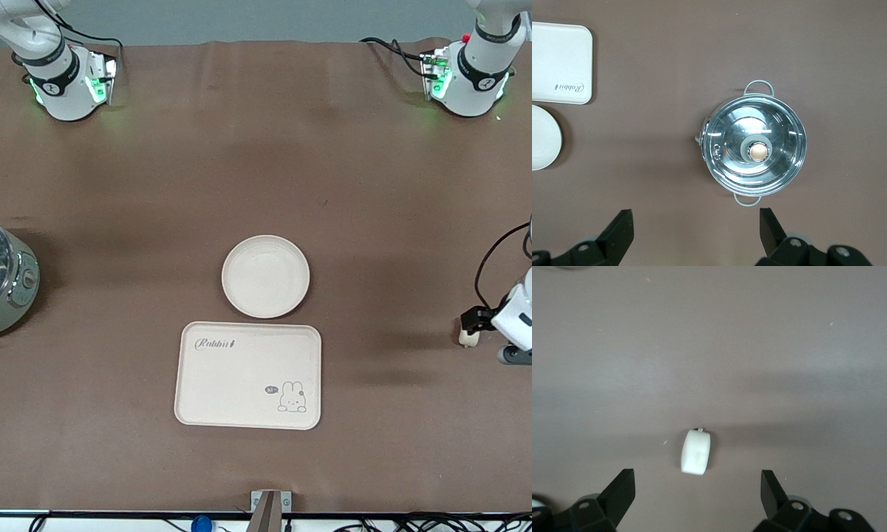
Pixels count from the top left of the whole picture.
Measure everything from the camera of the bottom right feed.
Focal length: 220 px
How long is the bun at (696,453), measured along its longest visible side? Round it.
Answer: 7 centimetres
width check, the bun at (696,453) vs 7.4 centimetres: is it wider
(Y/N)
Answer: N
What's the depth of the bun at (696,453) in this frame? Round it.
Answer: 30 centimetres
